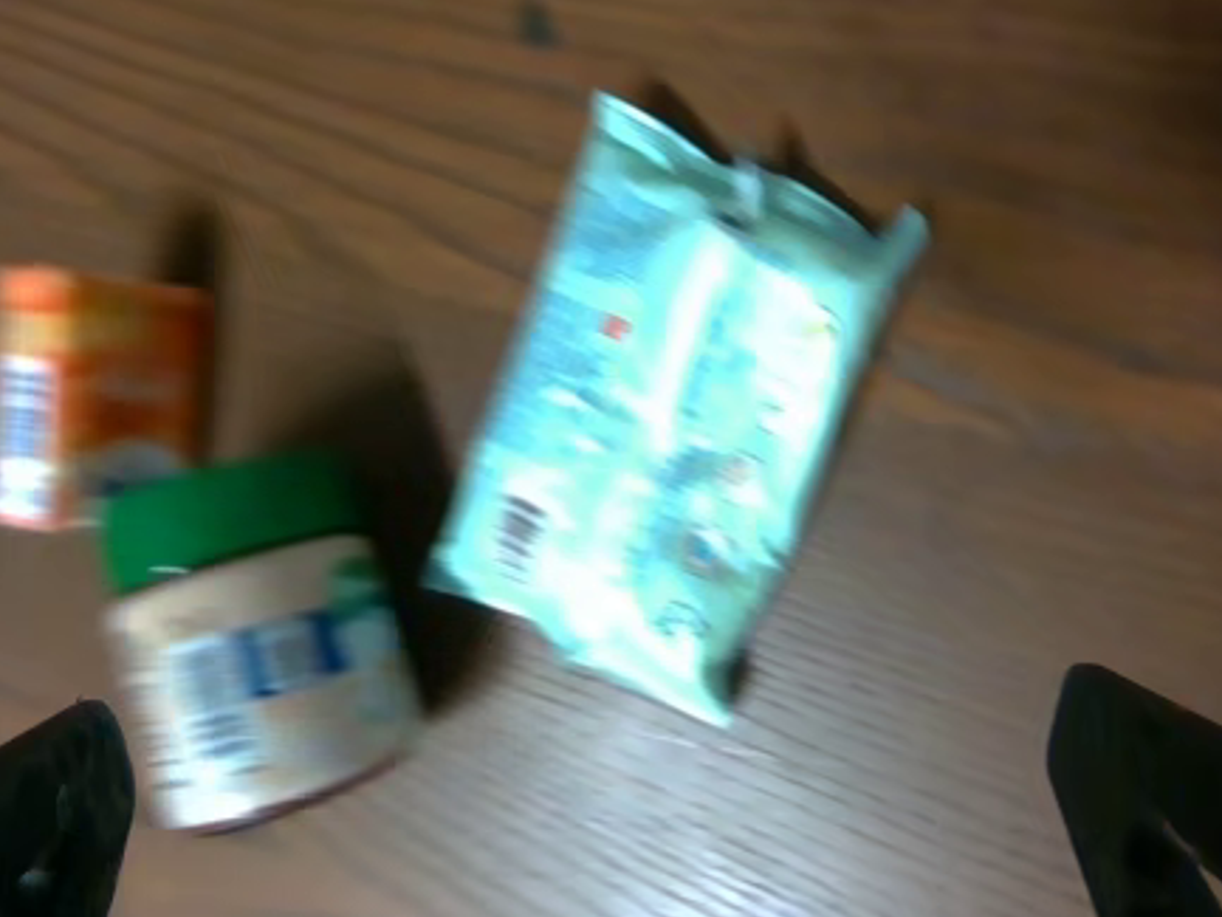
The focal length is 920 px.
Edge to edge, how wide is the pale green packet, in metres? No need to be exact. Answer in a sentence. Answer: My estimate is 0.08 metres.
Estimate depth: the box. [metres] No need to be exact. Tell me briefly. Answer: About 0.26 metres.
